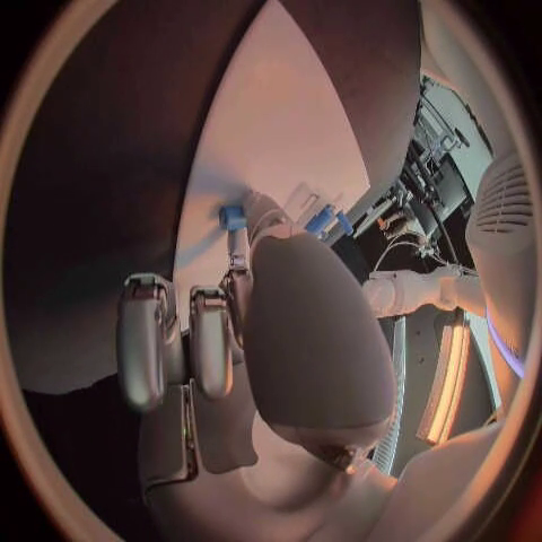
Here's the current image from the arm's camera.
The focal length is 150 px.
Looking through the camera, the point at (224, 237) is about 14 cm away.
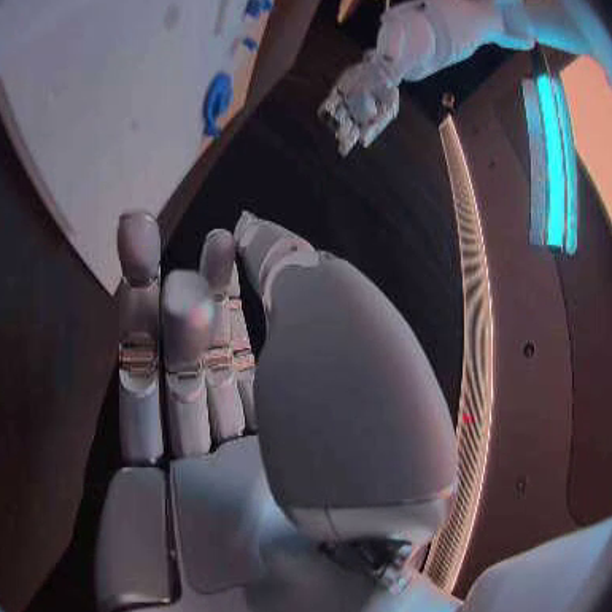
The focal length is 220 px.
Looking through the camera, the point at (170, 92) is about 15 cm away.
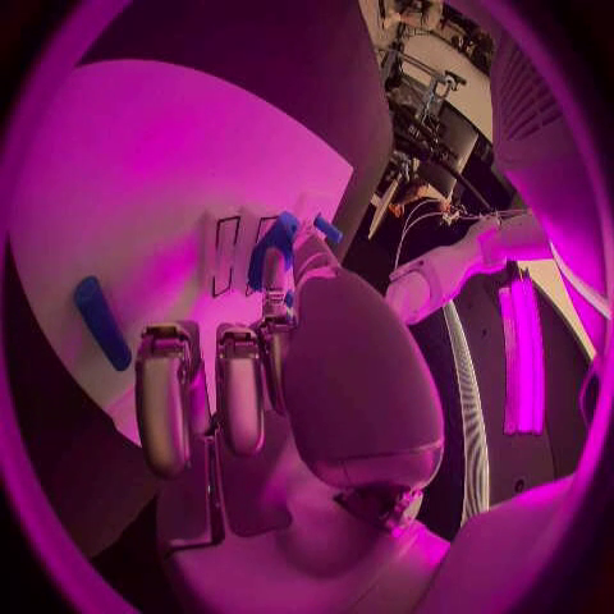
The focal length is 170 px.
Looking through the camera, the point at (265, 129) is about 10 cm away.
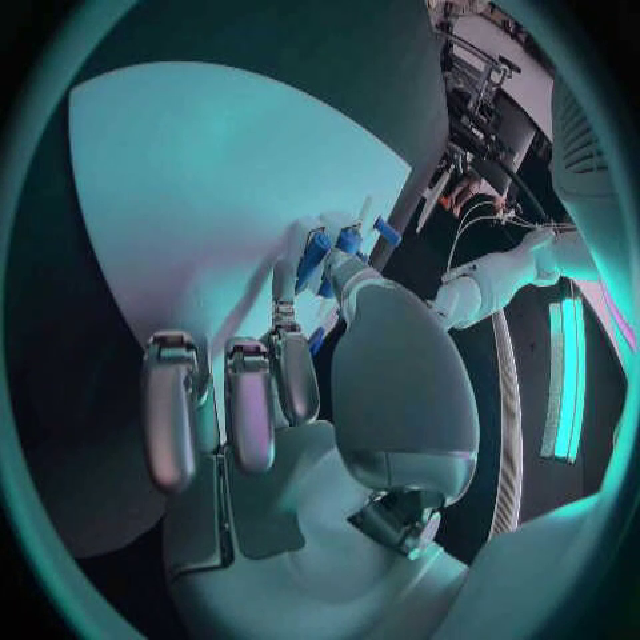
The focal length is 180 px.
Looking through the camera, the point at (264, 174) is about 8 cm away.
